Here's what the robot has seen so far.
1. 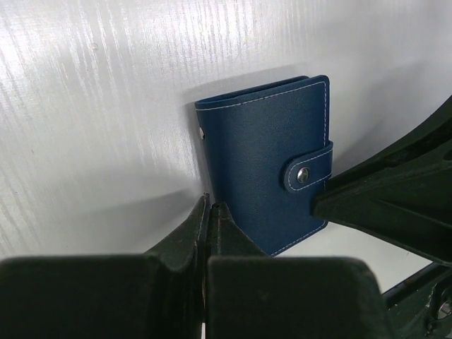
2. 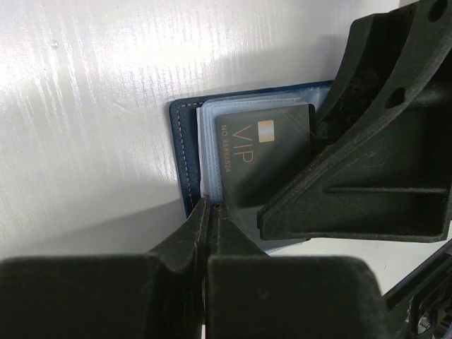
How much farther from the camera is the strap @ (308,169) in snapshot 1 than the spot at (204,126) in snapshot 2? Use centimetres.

3.2

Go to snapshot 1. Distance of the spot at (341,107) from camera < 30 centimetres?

yes

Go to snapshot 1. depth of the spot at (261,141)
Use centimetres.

14.5

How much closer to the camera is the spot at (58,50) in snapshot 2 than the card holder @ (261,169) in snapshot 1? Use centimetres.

4.4

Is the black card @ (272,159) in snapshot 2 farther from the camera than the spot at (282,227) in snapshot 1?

no

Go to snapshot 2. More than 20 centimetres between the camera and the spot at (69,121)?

no

